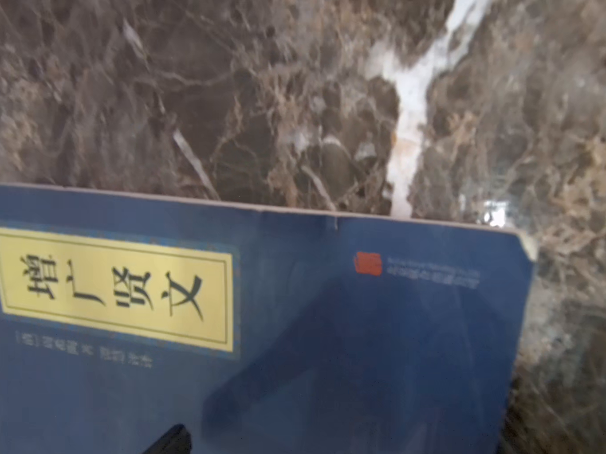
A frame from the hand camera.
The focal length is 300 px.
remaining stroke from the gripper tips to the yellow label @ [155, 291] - 0.020 meters
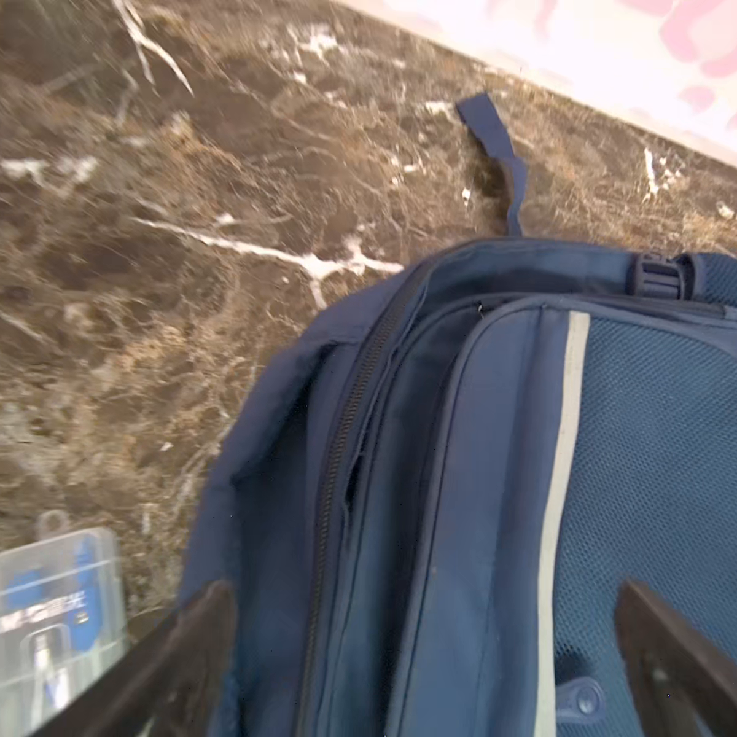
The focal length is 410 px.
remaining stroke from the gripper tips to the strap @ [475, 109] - 0.291 meters
